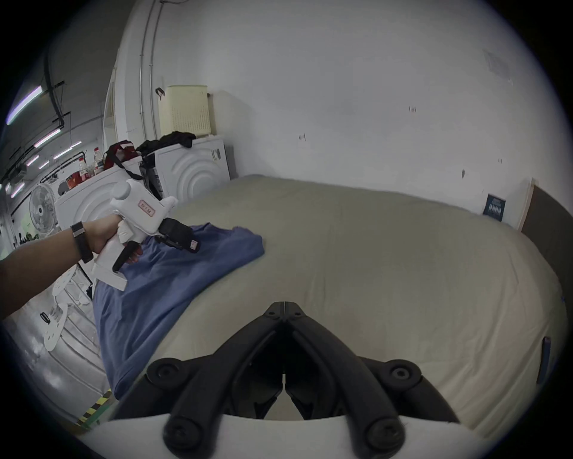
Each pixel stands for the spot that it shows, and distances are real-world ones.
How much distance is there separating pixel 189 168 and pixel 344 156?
96.0cm

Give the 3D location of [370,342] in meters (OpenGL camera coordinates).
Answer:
(0.131, -0.175, -0.207)

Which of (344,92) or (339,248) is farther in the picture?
(344,92)

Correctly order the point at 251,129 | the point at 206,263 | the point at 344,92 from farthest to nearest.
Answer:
the point at 251,129
the point at 344,92
the point at 206,263

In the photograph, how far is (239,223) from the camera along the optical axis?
1.840 feet

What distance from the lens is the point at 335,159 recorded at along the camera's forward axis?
91.6 centimetres

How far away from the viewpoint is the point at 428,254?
0.347 meters

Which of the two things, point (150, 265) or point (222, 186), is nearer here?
point (150, 265)

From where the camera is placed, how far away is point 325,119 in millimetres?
825

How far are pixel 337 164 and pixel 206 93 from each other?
3.947ft

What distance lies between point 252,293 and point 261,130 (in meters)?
1.117

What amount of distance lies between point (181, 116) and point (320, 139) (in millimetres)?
1019

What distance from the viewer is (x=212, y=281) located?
0.342 metres

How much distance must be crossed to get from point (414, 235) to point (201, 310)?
0.592m

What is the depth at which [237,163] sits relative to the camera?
4.310ft

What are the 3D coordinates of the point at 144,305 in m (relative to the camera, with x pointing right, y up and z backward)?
(-0.325, -0.172, -0.274)

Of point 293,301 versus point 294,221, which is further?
point 294,221

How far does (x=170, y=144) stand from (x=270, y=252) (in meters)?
0.962

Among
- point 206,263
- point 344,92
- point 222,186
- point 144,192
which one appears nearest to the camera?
point 144,192

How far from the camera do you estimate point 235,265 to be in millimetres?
376

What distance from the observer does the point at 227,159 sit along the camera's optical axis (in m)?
1.353

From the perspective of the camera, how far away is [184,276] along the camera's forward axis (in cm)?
34.9

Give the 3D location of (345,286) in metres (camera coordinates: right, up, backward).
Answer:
(0.115, -0.112, -0.310)
